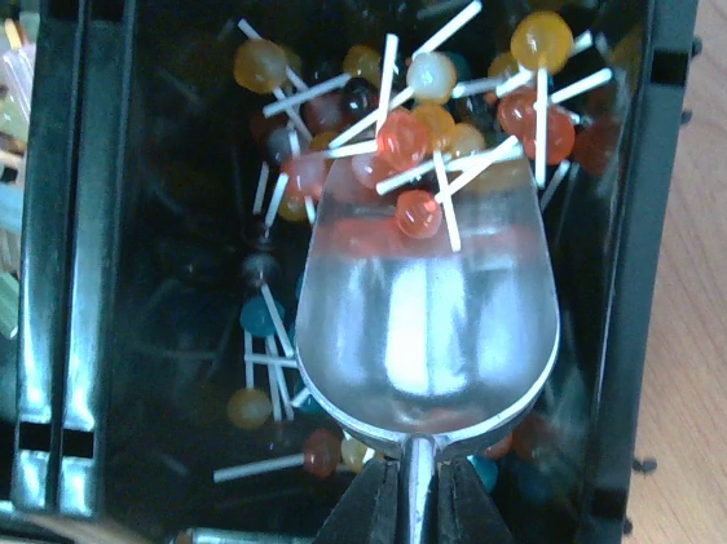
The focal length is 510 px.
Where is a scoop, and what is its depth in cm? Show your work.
Location: (427, 343)
Edge pixels: (310, 390), (540, 388)
Span in the image = sqrt((540 - 310)^2 + (390 - 388)^2) = 230 px
Physical span: about 5.0 cm
Distance = focal length * physical span / span in the image = 510 * 5.0 / 230 = 11.1 cm
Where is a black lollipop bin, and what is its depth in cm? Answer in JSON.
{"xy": [148, 251], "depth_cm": 11.1}
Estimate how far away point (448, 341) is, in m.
0.115
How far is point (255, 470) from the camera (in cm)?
15.5
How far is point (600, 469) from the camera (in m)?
0.106
